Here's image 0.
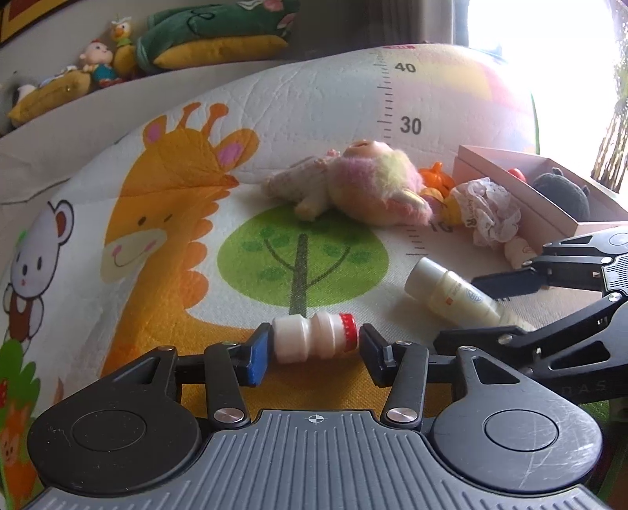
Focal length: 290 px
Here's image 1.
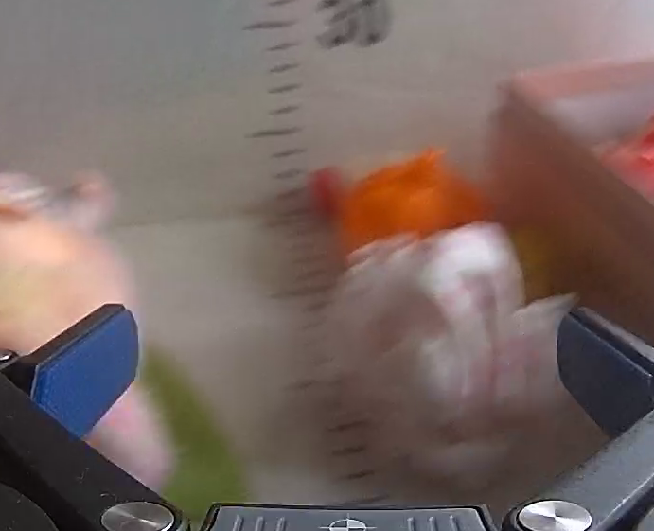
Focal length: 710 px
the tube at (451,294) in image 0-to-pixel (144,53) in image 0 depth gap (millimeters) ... 489
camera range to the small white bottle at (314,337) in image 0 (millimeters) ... 136
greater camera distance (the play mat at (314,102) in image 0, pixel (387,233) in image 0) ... play mat at (314,102) in image 0
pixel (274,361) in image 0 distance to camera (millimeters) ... 154
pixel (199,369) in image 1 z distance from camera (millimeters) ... 243
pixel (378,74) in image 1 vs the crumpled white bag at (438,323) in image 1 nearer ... crumpled white bag at (438,323) in image 1
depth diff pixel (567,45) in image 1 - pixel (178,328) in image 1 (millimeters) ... 84
